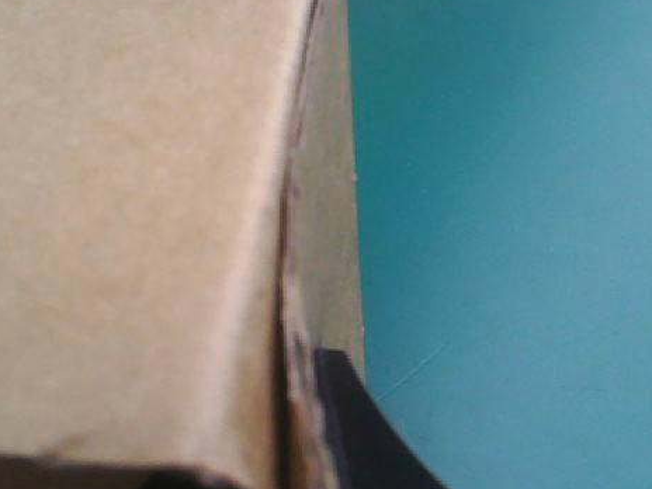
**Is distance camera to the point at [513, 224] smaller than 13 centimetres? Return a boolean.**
false

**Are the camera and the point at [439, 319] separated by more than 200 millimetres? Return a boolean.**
true

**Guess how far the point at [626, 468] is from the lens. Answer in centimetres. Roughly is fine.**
24 centimetres

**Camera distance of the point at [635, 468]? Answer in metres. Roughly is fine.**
0.24 metres

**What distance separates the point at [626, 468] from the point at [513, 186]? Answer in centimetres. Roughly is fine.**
12 centimetres

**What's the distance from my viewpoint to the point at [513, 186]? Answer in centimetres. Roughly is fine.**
30 centimetres

